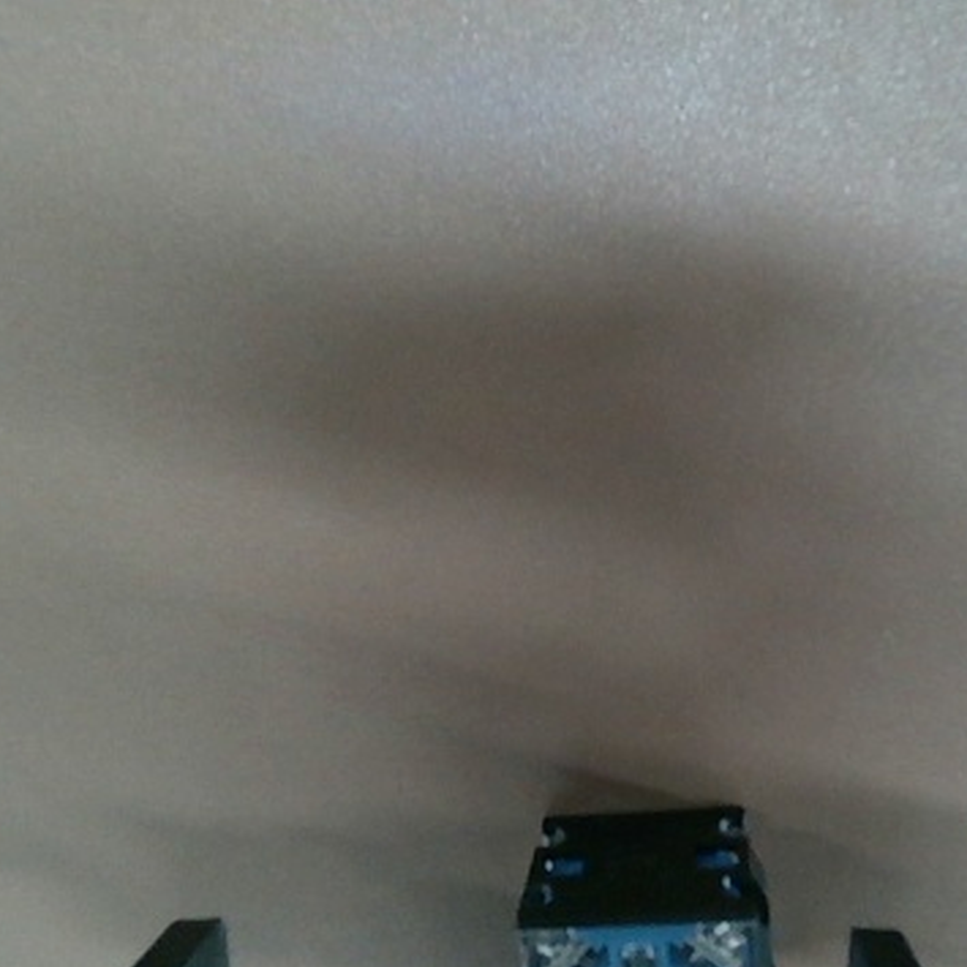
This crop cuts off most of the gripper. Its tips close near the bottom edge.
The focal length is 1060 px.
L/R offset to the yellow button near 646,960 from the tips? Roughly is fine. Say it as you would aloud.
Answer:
Right by fifteen millimetres.
